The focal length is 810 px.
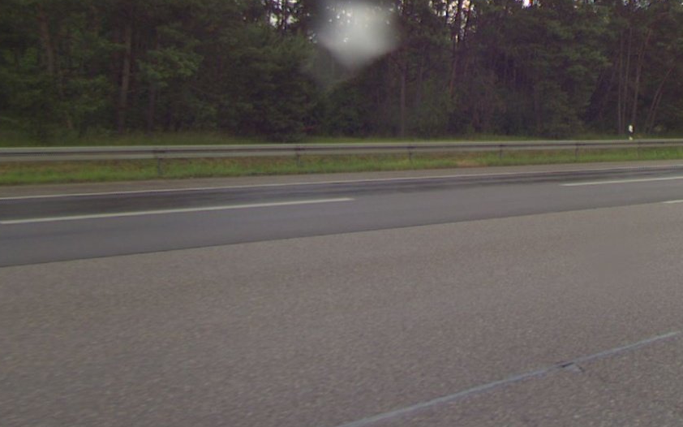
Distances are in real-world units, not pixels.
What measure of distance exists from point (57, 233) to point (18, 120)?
19.1 m

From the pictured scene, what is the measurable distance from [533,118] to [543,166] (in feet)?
74.6

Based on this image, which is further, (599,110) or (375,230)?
(599,110)

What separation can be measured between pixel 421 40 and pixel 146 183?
2353cm

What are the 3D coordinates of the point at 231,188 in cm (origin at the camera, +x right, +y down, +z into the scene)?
(-217, -51, 1675)

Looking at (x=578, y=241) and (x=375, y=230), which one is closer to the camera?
(x=578, y=241)

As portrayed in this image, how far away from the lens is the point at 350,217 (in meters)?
12.0

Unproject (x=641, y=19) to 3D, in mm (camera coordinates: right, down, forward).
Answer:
(20550, -12671, 52253)

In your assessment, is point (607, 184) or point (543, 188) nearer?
point (543, 188)

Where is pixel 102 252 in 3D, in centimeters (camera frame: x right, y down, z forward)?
(-258, 37, 935)

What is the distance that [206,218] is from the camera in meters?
11.9

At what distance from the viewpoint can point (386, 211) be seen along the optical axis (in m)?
12.8

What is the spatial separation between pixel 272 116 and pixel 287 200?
66.8 feet

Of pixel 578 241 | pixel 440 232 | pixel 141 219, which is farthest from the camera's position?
pixel 141 219

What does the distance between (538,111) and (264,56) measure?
20.0 metres

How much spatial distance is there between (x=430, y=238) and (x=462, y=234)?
547 mm

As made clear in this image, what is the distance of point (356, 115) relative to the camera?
40.8 meters

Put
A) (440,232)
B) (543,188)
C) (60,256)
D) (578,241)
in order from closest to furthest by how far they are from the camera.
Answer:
(60,256) < (578,241) < (440,232) < (543,188)

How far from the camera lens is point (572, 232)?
10.4 meters

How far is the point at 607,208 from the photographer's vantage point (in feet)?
43.0

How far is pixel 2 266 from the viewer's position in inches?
333

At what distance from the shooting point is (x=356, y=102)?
136ft

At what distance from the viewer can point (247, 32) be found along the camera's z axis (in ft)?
112
